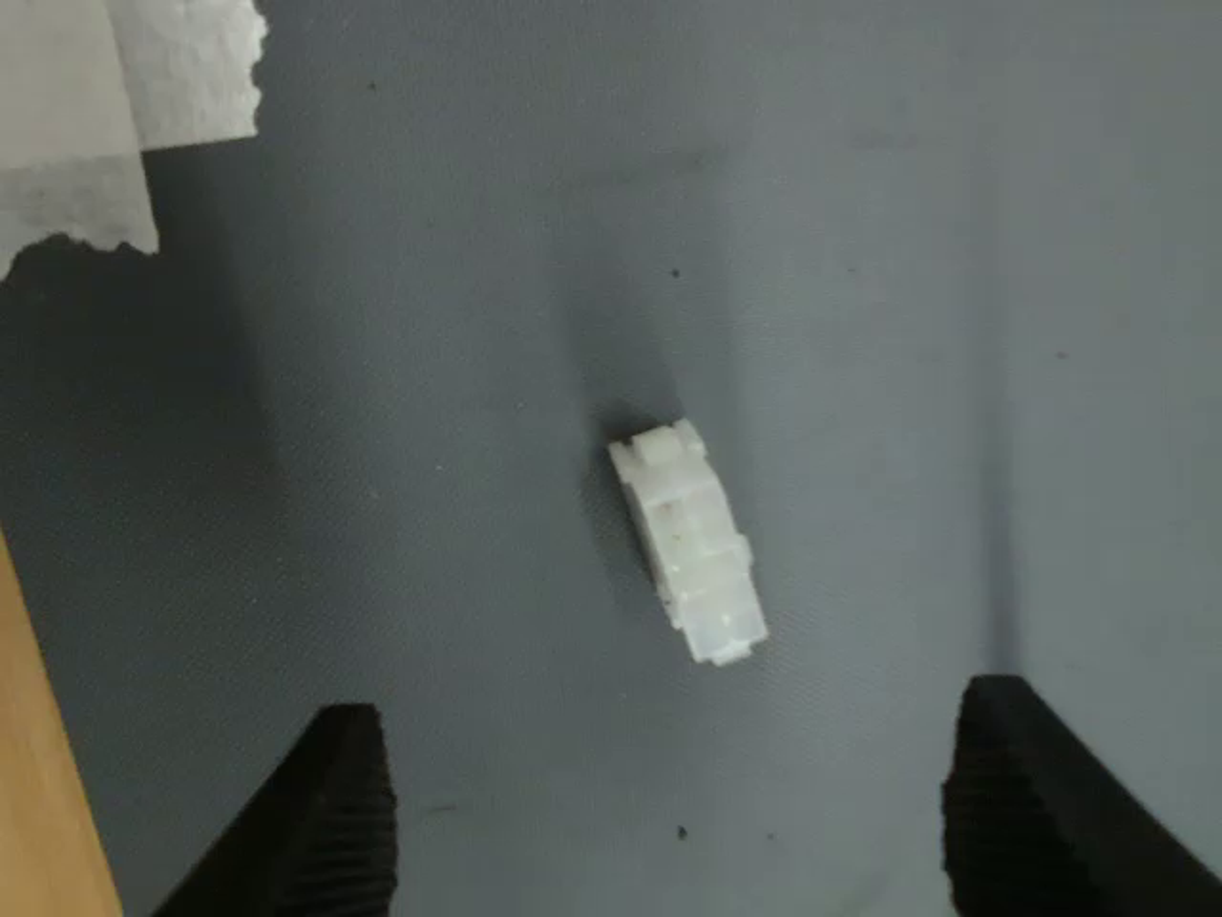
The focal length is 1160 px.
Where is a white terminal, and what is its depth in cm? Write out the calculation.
Position in the image: (688, 545)
Endpoints: (654, 428), (736, 660)
Size in pixels = √((736 − 654)² + (660 − 428)²) = 246 px
True size ≈ 3.0 cm
Distance = focal length × true size / size in pixels = 1160 × 3.0 / 246 = 14.1 cm
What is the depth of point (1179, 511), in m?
0.169
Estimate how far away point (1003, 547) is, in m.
0.167
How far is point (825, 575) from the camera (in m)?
0.165
